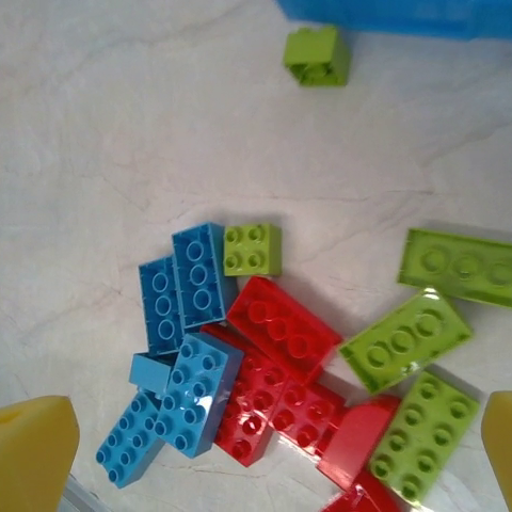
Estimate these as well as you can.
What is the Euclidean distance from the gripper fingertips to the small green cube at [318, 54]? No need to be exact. Estimated at 21 centimeters.
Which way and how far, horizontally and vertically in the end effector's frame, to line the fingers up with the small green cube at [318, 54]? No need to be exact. It's 2 centimeters right and 7 centimeters up.
